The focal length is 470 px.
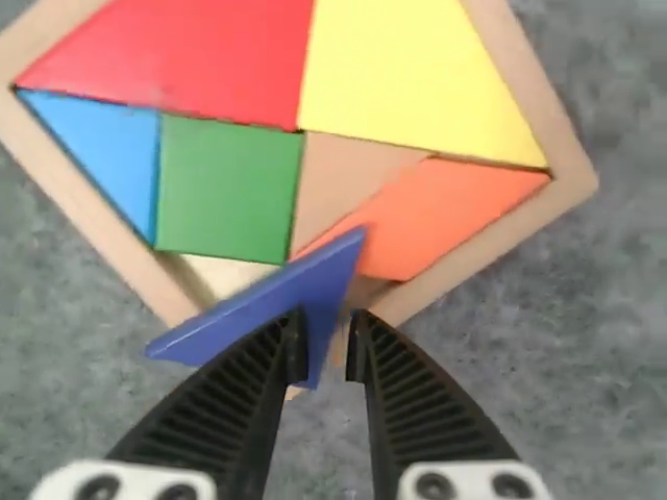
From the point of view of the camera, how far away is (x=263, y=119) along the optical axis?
12.2 centimetres

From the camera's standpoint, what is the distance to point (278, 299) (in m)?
0.132

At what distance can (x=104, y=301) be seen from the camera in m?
0.140

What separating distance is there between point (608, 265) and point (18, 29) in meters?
0.174

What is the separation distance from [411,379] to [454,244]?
49 mm

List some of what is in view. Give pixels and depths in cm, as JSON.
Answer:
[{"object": "orange triangle", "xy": [439, 214], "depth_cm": 13.2}]

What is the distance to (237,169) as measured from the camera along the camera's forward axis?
12.6 cm

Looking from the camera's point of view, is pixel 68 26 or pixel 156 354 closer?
pixel 68 26

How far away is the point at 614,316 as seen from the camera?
5.95 inches

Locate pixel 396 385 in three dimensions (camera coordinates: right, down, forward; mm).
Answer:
(11, 28, 98)

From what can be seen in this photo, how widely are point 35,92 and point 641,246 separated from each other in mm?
175

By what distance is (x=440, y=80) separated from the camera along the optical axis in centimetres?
12.2

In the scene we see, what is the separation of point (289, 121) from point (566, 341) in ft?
0.363

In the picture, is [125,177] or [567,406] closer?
[125,177]

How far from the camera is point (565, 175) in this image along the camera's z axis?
5.18 inches

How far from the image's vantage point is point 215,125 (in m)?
0.122

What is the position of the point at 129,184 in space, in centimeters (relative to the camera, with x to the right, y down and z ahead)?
(-5.6, -1.7, 12.5)

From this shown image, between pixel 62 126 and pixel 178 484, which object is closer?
pixel 178 484
